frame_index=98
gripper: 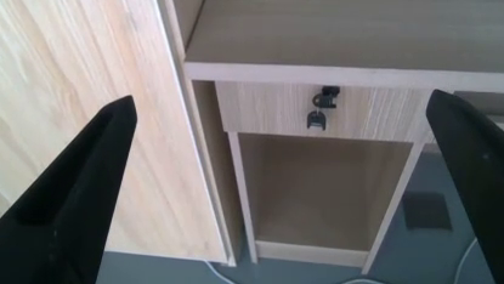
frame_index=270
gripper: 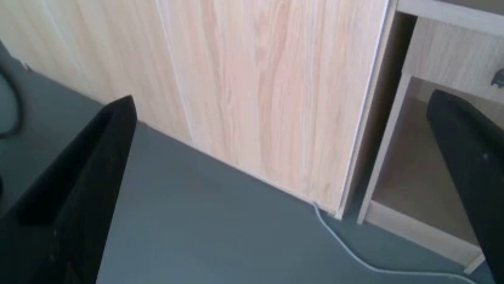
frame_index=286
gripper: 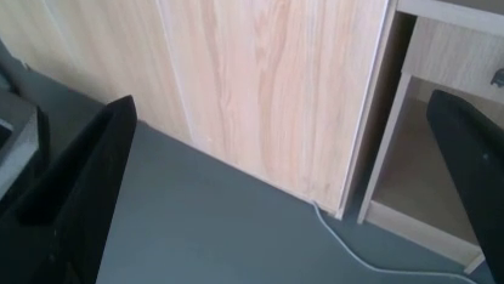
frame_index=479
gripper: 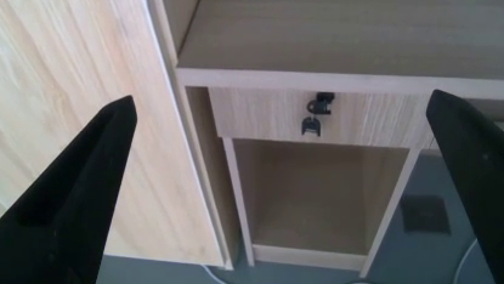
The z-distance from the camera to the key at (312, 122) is 48 cm.
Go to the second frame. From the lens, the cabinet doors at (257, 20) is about 64 cm away.
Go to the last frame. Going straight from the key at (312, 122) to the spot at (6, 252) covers 42 cm.
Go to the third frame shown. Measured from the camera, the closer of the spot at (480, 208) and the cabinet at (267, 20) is the spot at (480, 208).
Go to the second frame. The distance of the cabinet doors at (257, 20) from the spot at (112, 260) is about 66 cm.
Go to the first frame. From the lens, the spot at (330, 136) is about 54 cm away.
